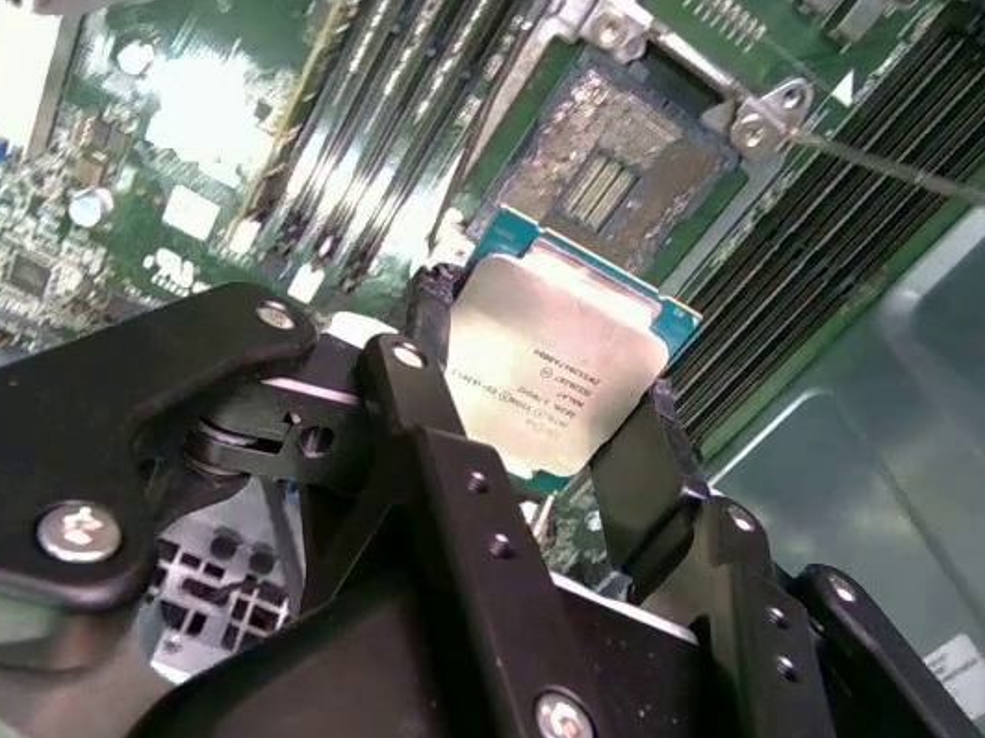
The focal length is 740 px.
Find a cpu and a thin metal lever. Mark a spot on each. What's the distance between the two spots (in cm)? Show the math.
Cpu: pixel (564, 364), depth: about 14.7 cm
Thin metal lever: pixel (896, 167), depth: about 19.5 cm
Gap in the image plane: about 11.0 cm
Depth gap = 19.5 - 14.7 = 4.8 cm
Straight-line distance = sqrt(gap in the image plane^2 + depth gap^2) = sqrt(11.0^2 + 4.8^2) = 12.0 cm
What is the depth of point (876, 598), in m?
0.18
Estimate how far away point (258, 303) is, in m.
0.11
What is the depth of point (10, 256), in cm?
22.0
